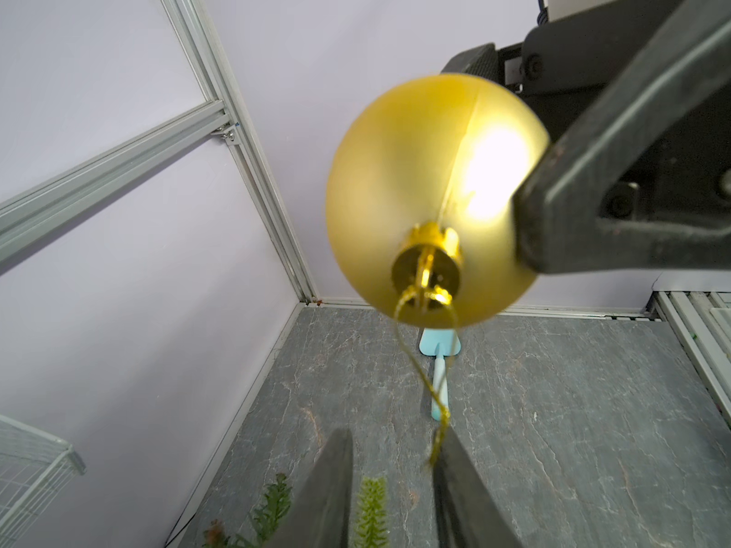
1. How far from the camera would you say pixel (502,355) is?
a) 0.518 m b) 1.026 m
a)
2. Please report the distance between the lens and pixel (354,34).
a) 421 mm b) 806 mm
a)
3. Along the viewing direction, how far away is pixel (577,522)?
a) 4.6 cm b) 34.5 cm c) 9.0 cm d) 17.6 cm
b)
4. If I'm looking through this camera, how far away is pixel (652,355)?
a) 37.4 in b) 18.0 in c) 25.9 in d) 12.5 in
b)
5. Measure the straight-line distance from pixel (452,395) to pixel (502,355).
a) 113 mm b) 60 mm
a)
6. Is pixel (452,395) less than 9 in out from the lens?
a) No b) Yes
a)
